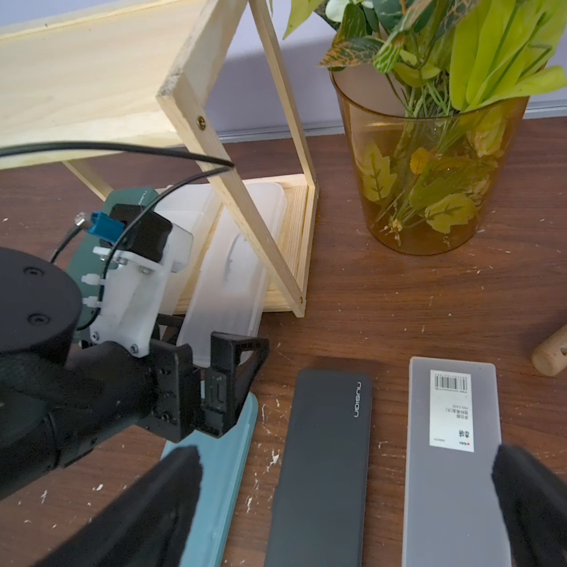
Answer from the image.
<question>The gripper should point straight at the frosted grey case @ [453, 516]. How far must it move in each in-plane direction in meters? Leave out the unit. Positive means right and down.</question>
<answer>(0.086, 0.151)</answer>
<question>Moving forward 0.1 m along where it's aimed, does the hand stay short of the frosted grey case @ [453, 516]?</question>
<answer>Nope</answer>
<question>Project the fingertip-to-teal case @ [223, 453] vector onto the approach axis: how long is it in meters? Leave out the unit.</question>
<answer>0.127</answer>
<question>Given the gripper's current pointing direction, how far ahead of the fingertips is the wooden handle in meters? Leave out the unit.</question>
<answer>0.149</answer>
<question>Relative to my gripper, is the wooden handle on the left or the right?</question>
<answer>right</answer>
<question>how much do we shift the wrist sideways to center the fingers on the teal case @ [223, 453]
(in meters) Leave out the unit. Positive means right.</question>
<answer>-0.097</answer>
